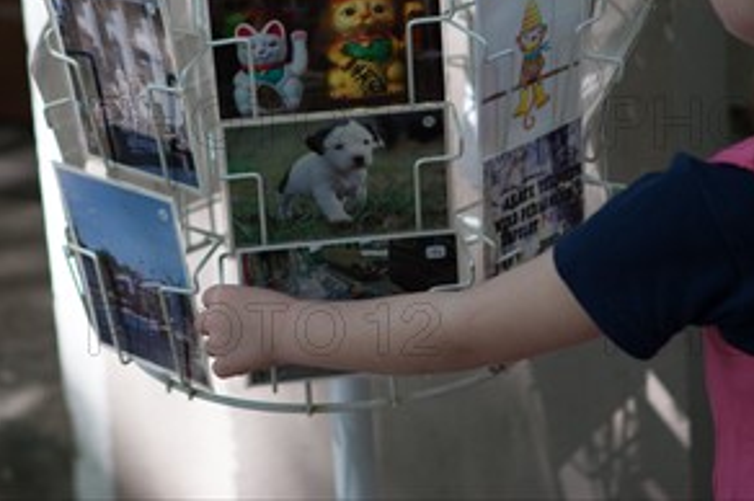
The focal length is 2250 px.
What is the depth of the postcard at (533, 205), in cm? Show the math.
Opposite edges: (579, 121), (494, 272)
Real size ≈ 14.3 cm
Size in the image = sqrt((579 - 494)^2 + (272 - 121)^2) = 173 px
Distance from the camera = focal length * real size / size in the image = 2250 * 14.3 / 173 = 186.0 cm
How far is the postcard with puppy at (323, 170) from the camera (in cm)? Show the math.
Opposite edges: (229, 186), (447, 166)
Real size ≈ 17.5 cm
Size in the image = sqrt((447 - 229)^2 + (186 - 166)^2) = 219 px
Distance from the camera = focal length * real size / size in the image = 2250 * 17.5 / 219 = 179.8 cm
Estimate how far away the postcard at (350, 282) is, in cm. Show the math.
Opposite edges: (241, 278), (458, 253)
Real size ≈ 17.6 cm
Size in the image = sqrt((458 - 241)^2 + (278 - 253)^2) = 218 px
Distance from the camera = focal length * real size / size in the image = 2250 * 17.6 / 218 = 181.7 cm
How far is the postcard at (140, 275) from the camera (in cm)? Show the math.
Opposite edges: (57, 166), (205, 383)
Real size ≈ 21.9 cm
Size in the image = sqrt((205 - 57)^2 + (383 - 166)^2) = 263 px
Distance from the camera = focal length * real size / size in the image = 2250 * 21.9 / 263 = 187.4 cm
